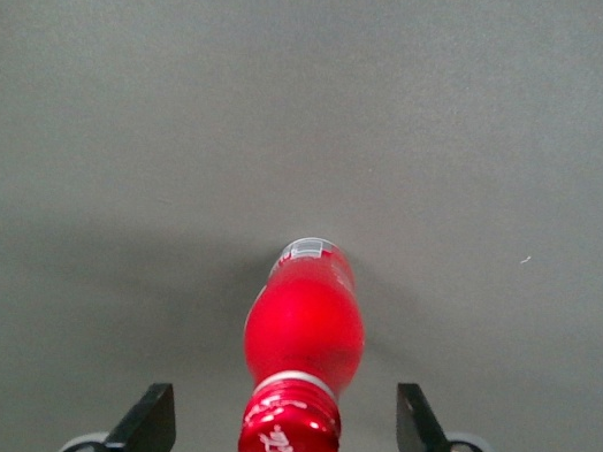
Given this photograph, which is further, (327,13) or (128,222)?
(128,222)

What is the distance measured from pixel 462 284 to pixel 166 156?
0.695ft

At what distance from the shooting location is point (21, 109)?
0.289 metres

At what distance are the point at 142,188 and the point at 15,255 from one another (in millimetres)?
102

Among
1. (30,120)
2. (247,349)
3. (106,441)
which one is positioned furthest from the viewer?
(30,120)

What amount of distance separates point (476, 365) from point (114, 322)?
25.4cm

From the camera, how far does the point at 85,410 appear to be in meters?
0.317

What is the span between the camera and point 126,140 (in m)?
0.289

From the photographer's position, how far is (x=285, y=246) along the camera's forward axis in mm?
294

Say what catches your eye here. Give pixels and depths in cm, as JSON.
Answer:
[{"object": "bottle", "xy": [305, 326], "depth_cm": 16.6}]

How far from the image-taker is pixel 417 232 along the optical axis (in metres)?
0.290

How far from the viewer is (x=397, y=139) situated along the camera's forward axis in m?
0.282

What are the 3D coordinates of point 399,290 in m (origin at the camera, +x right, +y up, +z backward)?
(0.066, -0.043, -0.296)

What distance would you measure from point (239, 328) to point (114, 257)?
0.098m

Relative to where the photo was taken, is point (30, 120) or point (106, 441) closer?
point (106, 441)

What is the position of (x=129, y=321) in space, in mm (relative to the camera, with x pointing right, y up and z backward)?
(-119, -66, -306)

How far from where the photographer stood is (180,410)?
1.030 ft

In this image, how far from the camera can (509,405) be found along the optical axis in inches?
11.97
